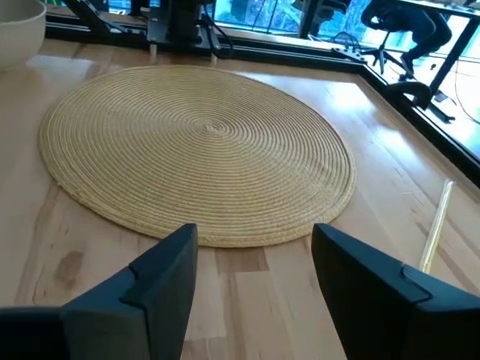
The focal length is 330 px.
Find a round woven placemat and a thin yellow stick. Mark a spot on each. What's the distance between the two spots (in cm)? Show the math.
Round woven placemat: pixel (179, 144), depth ≈ 35.2 cm
Thin yellow stick: pixel (439, 219), depth ≈ 34.3 cm
Gap across the image ≈ 28.7 cm
Depth gap = 35.2 - 34.3 = 0.9 cm
Distance = √(gap across the image² + depth gap²) = √(28.7² + 0.9²) = 28.7 cm
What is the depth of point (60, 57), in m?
0.460
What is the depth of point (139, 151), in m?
0.330
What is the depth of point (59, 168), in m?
0.291
